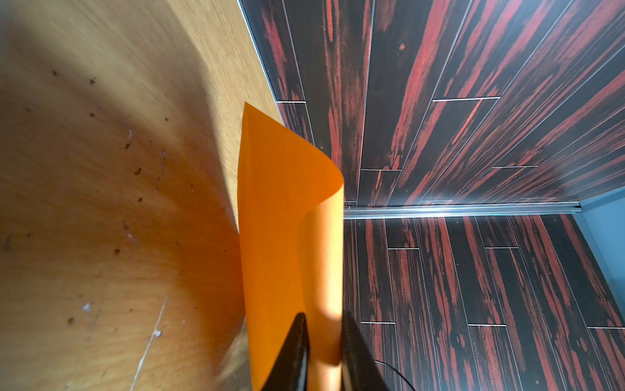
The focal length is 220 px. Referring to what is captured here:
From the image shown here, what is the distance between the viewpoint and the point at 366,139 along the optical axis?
0.48m

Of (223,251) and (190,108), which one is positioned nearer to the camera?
(190,108)

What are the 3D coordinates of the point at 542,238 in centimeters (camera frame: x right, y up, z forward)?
(78.0, -13.1, 76.9)

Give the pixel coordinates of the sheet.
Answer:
[287, 220]

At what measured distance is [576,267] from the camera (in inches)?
28.60

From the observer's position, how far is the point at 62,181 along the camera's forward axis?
82 mm

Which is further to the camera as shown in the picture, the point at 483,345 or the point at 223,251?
the point at 483,345

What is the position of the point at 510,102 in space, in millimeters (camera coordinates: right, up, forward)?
(329, 155, 378)

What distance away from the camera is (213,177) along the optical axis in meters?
0.18

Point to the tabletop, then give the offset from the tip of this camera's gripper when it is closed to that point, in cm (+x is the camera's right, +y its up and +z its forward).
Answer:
[101,203], offset (-9.5, 4.8, 0.0)

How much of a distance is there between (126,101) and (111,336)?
10.3cm

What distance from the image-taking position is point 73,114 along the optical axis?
3.39 inches

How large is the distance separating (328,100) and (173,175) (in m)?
0.32

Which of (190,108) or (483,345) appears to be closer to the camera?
(190,108)

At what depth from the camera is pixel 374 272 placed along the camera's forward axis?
77.6 cm

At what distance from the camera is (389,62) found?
32.3 centimetres

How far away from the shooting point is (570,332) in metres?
0.67

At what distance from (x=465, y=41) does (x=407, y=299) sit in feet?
2.26

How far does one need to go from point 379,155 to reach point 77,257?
523mm
